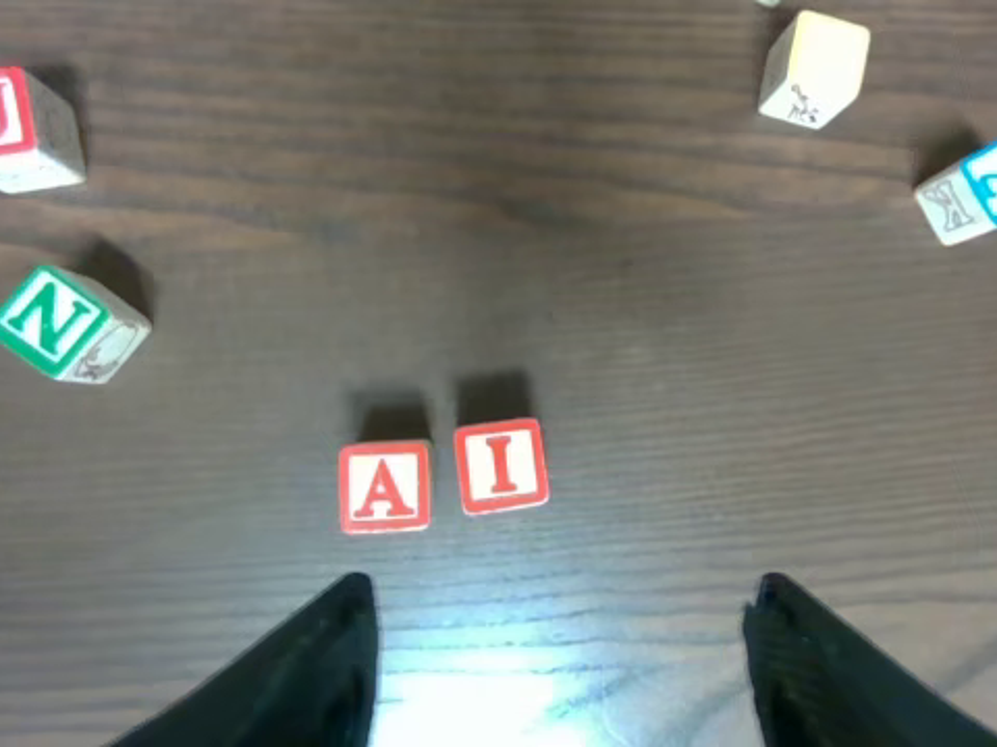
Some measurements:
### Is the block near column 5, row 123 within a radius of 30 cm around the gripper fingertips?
yes

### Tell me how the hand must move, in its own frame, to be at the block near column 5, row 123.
18.4 cm to the left, 4.9 cm up, 16.6 cm forward

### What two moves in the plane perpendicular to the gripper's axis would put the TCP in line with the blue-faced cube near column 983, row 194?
16.7 cm to the right, 2.0 cm up

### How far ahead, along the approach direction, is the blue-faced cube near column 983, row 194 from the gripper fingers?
19.7 cm

